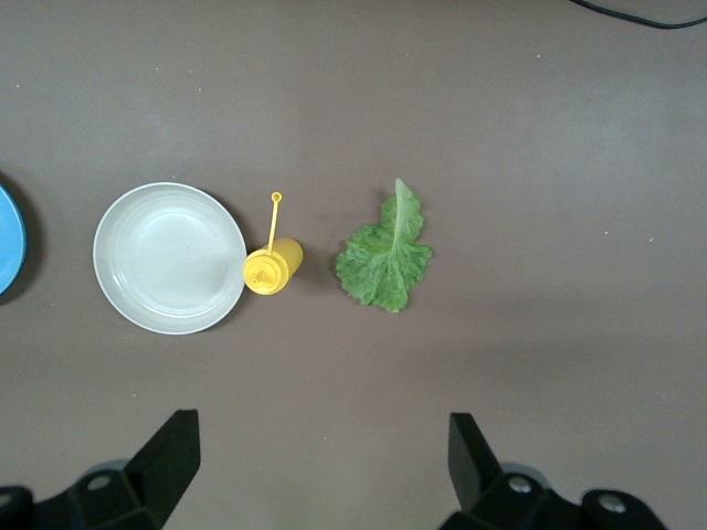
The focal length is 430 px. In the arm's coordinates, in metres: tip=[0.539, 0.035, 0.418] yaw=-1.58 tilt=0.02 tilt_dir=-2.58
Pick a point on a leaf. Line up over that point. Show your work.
Leaf: pixel (381, 264)
Where the gripper would land: (342, 271)
Offset right in the image ≈ 0.051 m
Offset up in the image ≈ 0.010 m
Image right, in the arm's axes = (cos(yaw), sin(yaw)) = (cos(-1.58), sin(-1.58)) = (-0.009, -1.000)
Image up, in the arm's axes = (-sin(yaw), cos(yaw)) = (1.000, -0.009)
Move = offset right * image right + offset up * image up = 0.051 * (-0.009, -1.000) + 0.010 * (1.000, -0.009) = (0.010, -0.051) m
Target = tip + move = (0.539, 0.035) + (0.010, -0.051) = (0.549, -0.016) m
Length of the move = sqrt(0.010^2 + (-0.051)^2) = 0.052 m
Lined up before the move (within 0.02 m)? 0.052 >= 0.02, so no
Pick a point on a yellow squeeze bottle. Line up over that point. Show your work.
Yellow squeeze bottle: pixel (271, 265)
Where the gripper would land: (342, 271)
Offset right in the image ≈ -0.068 m
Offset up in the image ≈ 0.026 m
Image right, in the arm's axes = (cos(yaw), sin(yaw)) = (cos(-1.58), sin(-1.58)) = (-0.009, -1.000)
Image up, in the arm's axes = (-sin(yaw), cos(yaw)) = (1.000, -0.009)
Move = offset right * image right + offset up * image up = -0.068 * (-0.009, -1.000) + 0.026 * (1.000, -0.009) = (0.027, 0.068) m
Target = tip + move = (0.539, 0.035) + (0.027, 0.068) = (0.566, 0.103) m
Length of the move = sqrt(0.027^2 + 0.068^2) = 0.073 m
Lined up before the move (within 0.02 m)? 0.073 >= 0.02, so no
